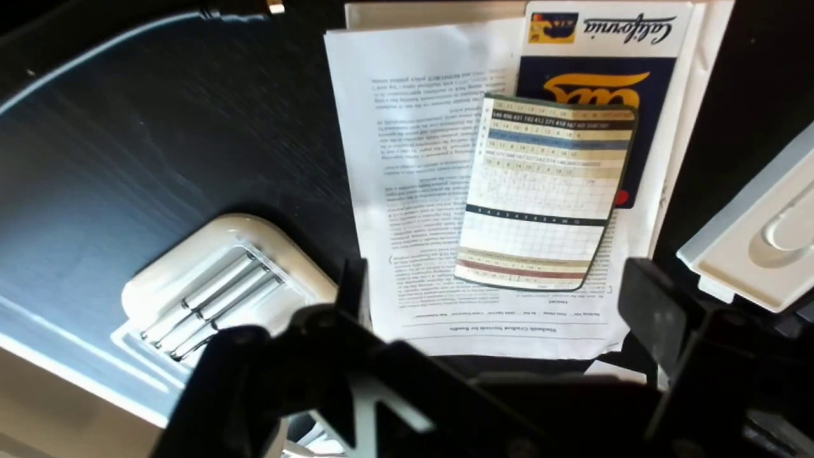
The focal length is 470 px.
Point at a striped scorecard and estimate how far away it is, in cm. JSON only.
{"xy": [540, 191], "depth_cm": 31.9}
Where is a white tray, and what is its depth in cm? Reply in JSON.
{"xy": [763, 255], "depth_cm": 33.2}
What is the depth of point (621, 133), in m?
0.296
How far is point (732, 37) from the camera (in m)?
0.267
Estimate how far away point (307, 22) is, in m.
0.278
